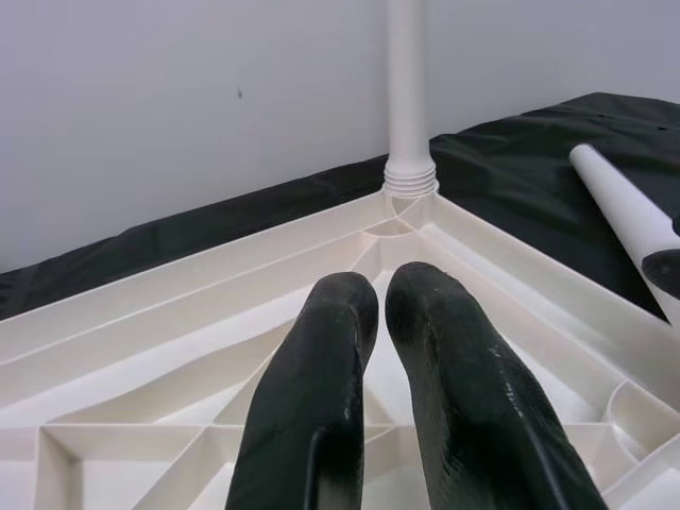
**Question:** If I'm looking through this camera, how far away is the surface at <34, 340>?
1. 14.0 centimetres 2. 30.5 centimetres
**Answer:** 2. 30.5 centimetres

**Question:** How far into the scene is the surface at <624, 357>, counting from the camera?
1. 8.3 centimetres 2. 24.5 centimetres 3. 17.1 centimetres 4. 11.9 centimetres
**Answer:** 2. 24.5 centimetres

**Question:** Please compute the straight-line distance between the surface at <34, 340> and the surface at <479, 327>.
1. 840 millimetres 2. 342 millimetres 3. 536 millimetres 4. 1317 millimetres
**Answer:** 2. 342 millimetres

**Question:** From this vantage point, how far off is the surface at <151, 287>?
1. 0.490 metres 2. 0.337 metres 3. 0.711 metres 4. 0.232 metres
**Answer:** 2. 0.337 metres

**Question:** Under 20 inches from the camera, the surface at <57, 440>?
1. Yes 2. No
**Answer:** 1. Yes

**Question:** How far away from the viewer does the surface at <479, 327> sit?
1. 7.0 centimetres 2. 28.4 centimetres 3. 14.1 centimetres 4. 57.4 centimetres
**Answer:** 1. 7.0 centimetres

